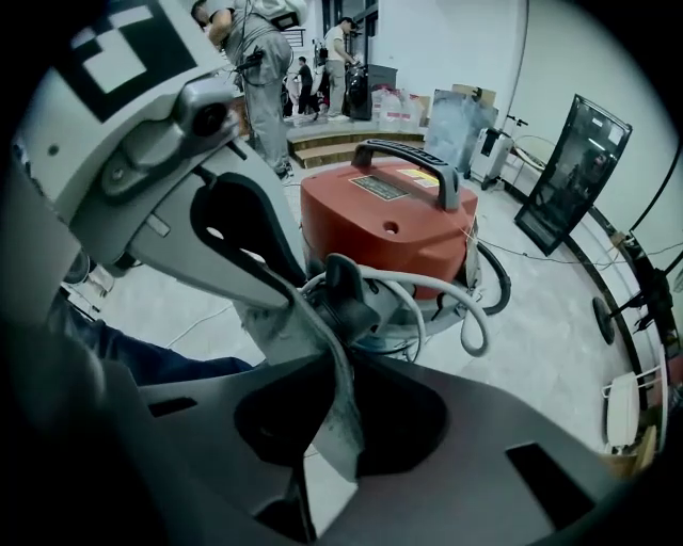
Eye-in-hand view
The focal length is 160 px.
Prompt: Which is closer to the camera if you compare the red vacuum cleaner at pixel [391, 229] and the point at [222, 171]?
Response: point at [222, 171]

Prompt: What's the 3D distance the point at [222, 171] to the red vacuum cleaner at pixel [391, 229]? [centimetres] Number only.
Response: 12.3

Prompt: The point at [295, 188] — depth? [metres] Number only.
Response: 1.077

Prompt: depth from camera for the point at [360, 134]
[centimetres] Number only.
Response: 150.1

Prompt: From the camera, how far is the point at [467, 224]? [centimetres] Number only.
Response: 13.7

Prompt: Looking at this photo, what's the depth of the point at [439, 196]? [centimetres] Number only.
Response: 13.5

